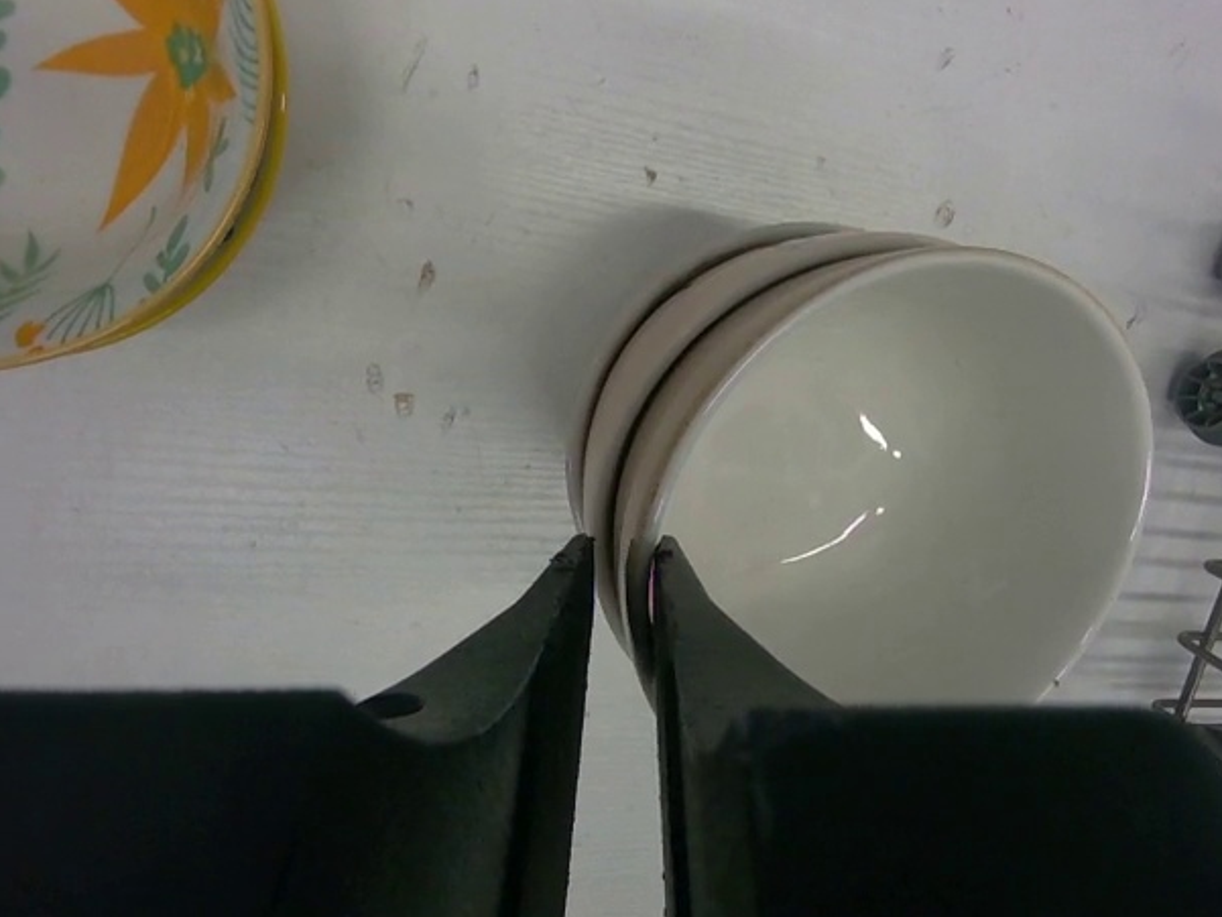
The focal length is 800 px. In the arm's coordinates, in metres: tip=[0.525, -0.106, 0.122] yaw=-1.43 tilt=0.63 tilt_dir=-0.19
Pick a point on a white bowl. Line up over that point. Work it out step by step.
White bowl: at (901, 491)
Going straight down, the gripper lands at: (553, 460)
Offset right in the image ≈ 0.087 m
Offset up in the image ≈ 0.000 m
Image right, in the arm's axes = (cos(yaw), sin(yaw)) = (cos(-1.43), sin(-1.43)) = (0.140, -0.990)
Image up, in the arm's axes = (-sin(yaw), cos(yaw)) = (0.990, 0.140)
Move = offset right × image right + offset up × image up = 0.087 × (0.140, -0.990) + 0.000 × (0.990, 0.140) = (0.012, -0.086) m
Goal = tip + move = (0.525, -0.106) + (0.012, -0.086) = (0.537, -0.192) m
Distance to move = √(0.012² + (-0.086)²) = 0.087 m
Lined up before moving (within 0.02 m)? 0.087 ≥ 0.02, so no
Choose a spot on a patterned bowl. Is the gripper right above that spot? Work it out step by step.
Patterned bowl: at (133, 66)
Going straight down, the gripper lands at: (553, 460)
Offset right in the image ≈ -0.095 m
Offset up in the image ≈ 0.100 m
Image right, in the arm's axes = (cos(yaw), sin(yaw)) = (cos(-1.43), sin(-1.43)) = (0.140, -0.990)
Image up, in the arm's axes = (-sin(yaw), cos(yaw)) = (0.990, 0.140)
Move = offset right × image right + offset up × image up = -0.095 × (0.140, -0.990) + 0.100 × (0.990, 0.140) = (0.086, 0.108) m
Goal = tip + move = (0.525, -0.106) + (0.086, 0.108) = (0.611, 0.002) m
Distance to move = √(0.086² + 0.108²) = 0.138 m
Lined up (within 0.02 m)? 0.138 ≥ 0.02, so no
